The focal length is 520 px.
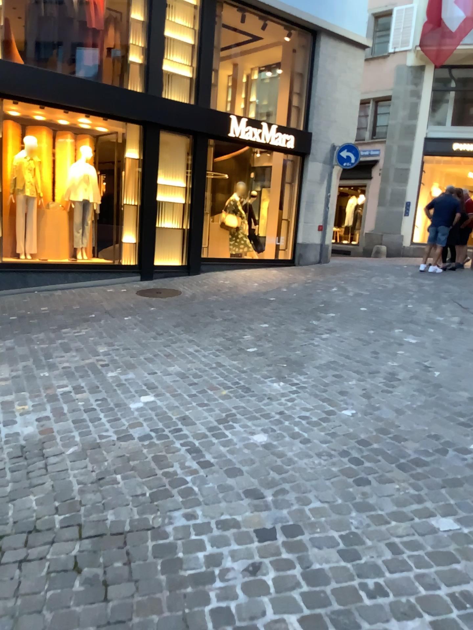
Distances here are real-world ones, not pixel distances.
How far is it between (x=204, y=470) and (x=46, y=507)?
78 cm

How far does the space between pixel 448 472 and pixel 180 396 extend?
190 cm

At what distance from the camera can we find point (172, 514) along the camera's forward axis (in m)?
2.32

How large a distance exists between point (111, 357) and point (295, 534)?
308 cm

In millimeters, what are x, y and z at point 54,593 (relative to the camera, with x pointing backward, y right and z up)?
(-1847, -643, -1012)

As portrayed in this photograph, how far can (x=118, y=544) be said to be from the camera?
2.12 m

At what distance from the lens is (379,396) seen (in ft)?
12.2

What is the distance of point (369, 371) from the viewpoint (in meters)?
4.29

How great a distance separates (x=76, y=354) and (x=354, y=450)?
3.02 m

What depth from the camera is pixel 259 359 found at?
4.66 meters

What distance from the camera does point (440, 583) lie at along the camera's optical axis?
1.85m

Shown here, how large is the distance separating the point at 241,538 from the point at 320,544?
32cm

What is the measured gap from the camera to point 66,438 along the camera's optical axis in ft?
10.3

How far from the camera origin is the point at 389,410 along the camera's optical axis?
344 centimetres

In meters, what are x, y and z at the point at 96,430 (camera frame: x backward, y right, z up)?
(-3.24, -0.87, -0.76)

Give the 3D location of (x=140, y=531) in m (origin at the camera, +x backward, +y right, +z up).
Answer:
(-2.20, -0.40, -0.94)

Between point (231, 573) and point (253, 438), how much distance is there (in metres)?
1.16

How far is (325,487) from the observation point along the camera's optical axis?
2.52m
